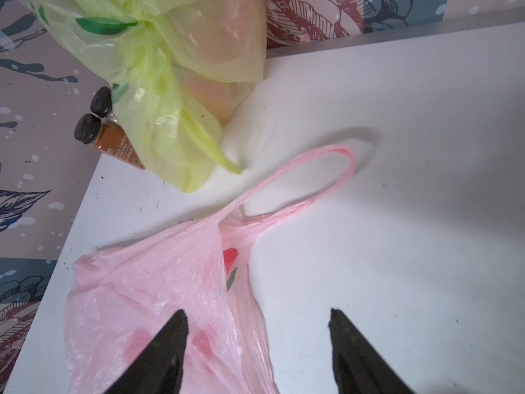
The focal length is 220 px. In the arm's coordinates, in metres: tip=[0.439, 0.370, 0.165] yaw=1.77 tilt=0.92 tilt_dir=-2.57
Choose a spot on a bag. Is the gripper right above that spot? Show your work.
Bag: at (116, 312)
Going straight down, the gripper lands at: (322, 302)
Offset right in the image ≈ -0.299 m
Offset up in the image ≈ -0.023 m
Image right, in the arm's axes = (cos(yaw), sin(yaw)) = (cos(1.77), sin(1.77)) = (-0.198, 0.980)
Image up, in the arm's axes = (-sin(yaw), cos(yaw)) = (-0.980, -0.198)
Move = offset right * image right + offset up * image up = -0.299 * (-0.198, 0.980) + (-0.023) * (-0.980, -0.198) = (0.082, -0.288) m
New position = tip + move = (0.439, 0.370) + (0.082, -0.288) = (0.521, 0.082) m
Length of the move = sqrt(0.082^2 + (-0.288)^2) = 0.299 m
Lined up (within 0.02 m)? 0.299 >= 0.02, so no
